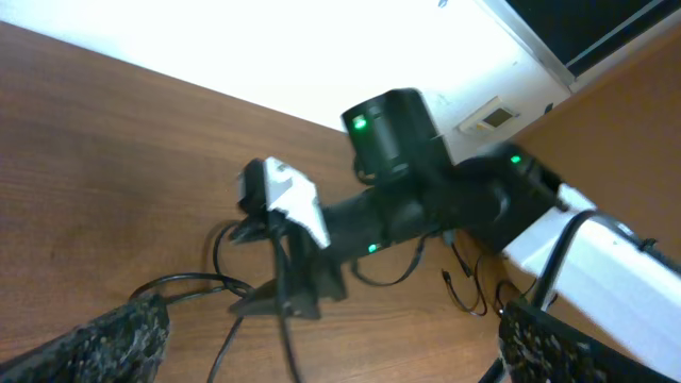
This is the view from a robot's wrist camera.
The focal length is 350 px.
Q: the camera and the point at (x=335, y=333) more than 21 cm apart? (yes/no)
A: yes
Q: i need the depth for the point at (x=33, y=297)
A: about 31.9 cm
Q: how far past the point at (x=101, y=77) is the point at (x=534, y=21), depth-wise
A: about 27.9 cm
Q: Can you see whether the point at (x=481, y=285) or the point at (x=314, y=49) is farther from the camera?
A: the point at (x=481, y=285)
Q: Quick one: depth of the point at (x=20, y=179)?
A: about 36.0 cm
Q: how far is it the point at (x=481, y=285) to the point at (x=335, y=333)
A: about 48.7 cm
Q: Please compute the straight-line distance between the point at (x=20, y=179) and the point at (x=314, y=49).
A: about 43.3 cm
